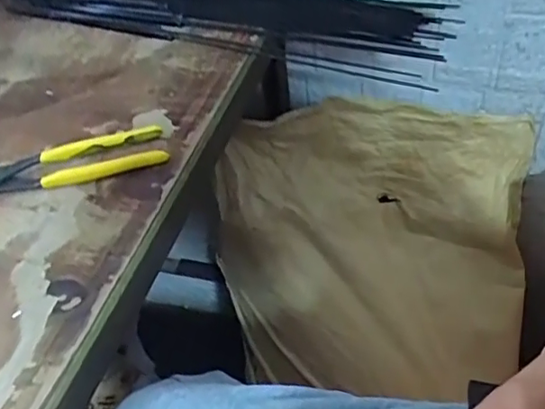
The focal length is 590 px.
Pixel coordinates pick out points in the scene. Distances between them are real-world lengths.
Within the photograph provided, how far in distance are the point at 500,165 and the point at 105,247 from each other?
0.49 metres

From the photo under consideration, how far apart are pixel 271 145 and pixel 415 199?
0.659ft

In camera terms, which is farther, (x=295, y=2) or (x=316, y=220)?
(x=316, y=220)

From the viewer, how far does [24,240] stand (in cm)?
48.5

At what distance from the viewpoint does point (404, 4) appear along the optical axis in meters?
0.61

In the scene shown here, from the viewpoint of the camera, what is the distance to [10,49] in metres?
0.67

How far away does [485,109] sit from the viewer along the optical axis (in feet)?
2.30

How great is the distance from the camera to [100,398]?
110.3 centimetres

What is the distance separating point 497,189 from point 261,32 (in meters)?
0.36

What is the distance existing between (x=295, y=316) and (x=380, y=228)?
16.5 cm

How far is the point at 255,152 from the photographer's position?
2.557 ft

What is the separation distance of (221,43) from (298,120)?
0.16 metres

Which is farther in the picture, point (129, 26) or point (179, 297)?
point (179, 297)

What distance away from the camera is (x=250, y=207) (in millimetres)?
783

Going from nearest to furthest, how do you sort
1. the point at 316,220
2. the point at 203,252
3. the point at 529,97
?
the point at 529,97
the point at 316,220
the point at 203,252

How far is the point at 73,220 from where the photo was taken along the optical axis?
0.49m

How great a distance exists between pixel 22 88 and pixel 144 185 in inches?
8.08

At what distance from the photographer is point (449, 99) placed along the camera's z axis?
68.9cm

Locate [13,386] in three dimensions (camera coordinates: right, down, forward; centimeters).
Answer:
(-16.8, 11.8, 39.6)

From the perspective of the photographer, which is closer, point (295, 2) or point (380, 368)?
point (295, 2)

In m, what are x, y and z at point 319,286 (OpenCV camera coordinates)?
(0.061, 0.108, 0.775)

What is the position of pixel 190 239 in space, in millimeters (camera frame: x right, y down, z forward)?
(-149, 63, 1092)

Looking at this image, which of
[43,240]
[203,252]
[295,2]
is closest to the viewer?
[43,240]
